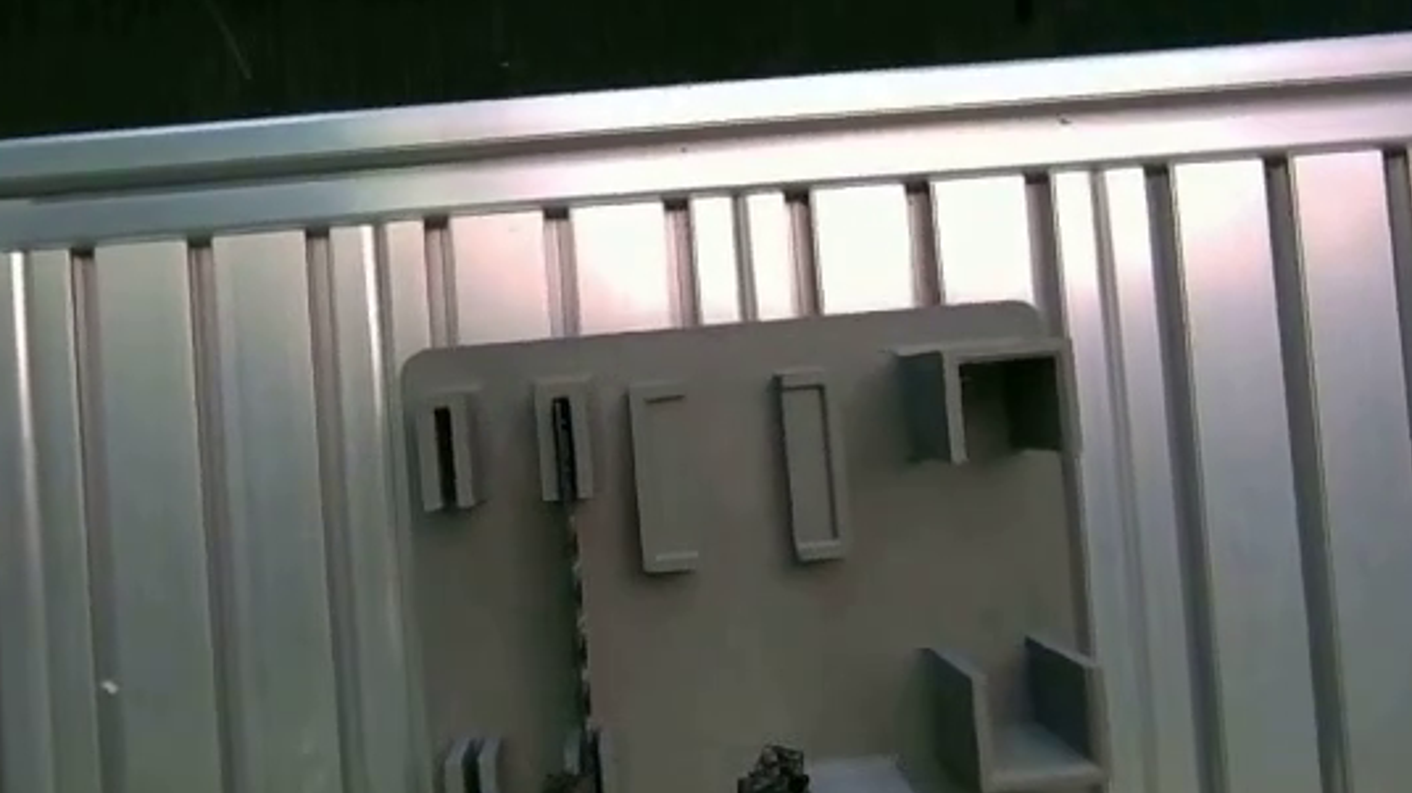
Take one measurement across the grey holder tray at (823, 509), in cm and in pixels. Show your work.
Real span ~ 21.3 cm
Edges: (422, 652), (1081, 598)
Span in pixels = sqrt((1081 - 422)**2 + (652 - 598)**2) = 661 px
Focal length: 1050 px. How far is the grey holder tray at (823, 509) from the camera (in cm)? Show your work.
Depth = focal length * real span / span in pixels = 1050 * 21.3 / 661 = 33.8 cm
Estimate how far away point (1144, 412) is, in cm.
34.1
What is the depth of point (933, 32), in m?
1.16
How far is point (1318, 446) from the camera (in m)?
0.34
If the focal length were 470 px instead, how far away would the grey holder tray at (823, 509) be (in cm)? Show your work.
Depth = focal length * real span / span in pixels = 470 * 21.3 / 661 = 15.1 cm
